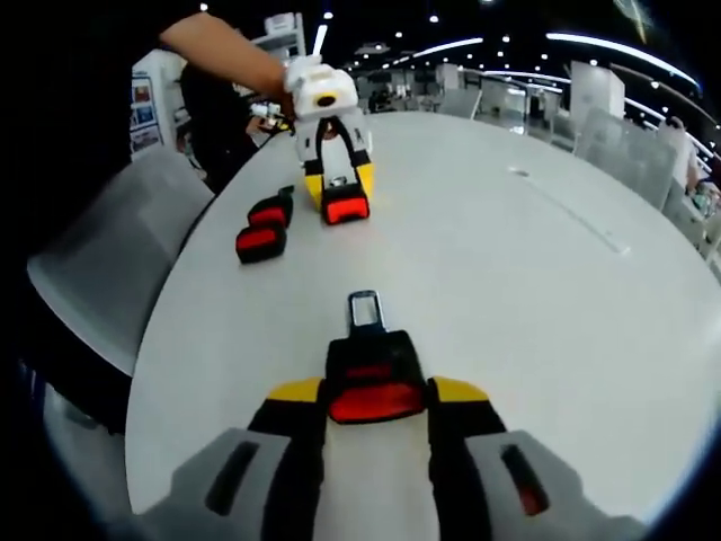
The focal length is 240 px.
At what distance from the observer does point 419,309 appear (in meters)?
0.169

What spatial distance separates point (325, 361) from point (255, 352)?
0.054 meters

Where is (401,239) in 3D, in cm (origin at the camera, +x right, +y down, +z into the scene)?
(3.3, -3.7, 23.4)

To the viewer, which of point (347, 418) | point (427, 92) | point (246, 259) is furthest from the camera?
point (427, 92)

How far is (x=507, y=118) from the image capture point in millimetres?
3846

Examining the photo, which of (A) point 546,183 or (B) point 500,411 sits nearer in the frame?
(B) point 500,411

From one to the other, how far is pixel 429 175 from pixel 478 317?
0.287 m

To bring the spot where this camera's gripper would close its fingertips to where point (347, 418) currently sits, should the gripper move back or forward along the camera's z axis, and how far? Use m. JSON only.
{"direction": "back", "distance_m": 0.023}

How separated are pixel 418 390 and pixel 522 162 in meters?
0.558

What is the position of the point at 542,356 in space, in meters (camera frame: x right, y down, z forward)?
(0.120, 0.055, 0.125)

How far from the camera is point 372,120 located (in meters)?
1.037

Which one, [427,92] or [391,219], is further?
[427,92]

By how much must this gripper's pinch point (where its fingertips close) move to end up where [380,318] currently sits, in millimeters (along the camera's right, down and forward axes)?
(4, -34, 29)

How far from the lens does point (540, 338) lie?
135 millimetres

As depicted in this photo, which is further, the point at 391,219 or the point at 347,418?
the point at 391,219

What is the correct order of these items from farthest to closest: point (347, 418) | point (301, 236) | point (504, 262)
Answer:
point (301, 236)
point (504, 262)
point (347, 418)

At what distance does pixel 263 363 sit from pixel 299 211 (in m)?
0.223

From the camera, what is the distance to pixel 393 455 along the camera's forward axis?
3.83 inches

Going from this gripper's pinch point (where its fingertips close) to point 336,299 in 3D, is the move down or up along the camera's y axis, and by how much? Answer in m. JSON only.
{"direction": "up", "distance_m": 0.044}

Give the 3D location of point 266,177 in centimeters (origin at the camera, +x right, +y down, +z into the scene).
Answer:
(-23.3, -22.7, 47.6)

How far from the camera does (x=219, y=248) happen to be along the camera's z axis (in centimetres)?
26.6

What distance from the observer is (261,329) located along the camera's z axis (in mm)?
166

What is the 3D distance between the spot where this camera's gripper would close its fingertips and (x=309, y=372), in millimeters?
43

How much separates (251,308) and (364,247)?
119 millimetres

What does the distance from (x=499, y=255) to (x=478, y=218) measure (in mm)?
70

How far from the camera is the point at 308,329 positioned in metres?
0.164

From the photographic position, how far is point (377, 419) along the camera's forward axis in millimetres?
105
